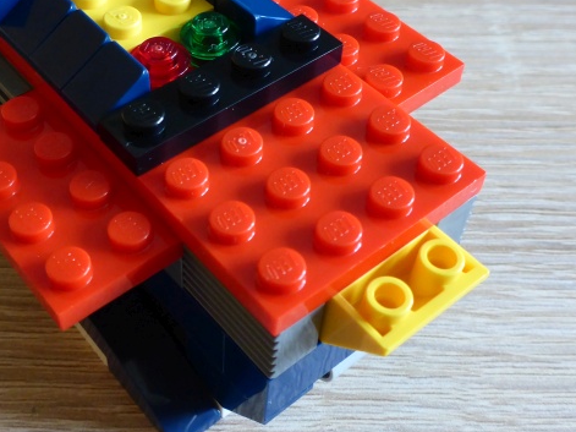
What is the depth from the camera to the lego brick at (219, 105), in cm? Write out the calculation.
Edges: (112, 150), (327, 33)
Actual span across the line of sight ~ 3.0 cm
Span in the image = sqrt((327 - 112)**2 + (150 - 33)**2) = 245 px
Focal length ~ 790 px
Depth = focal length * actual span / span in the image = 790 * 3.0 / 245 = 9.7 cm
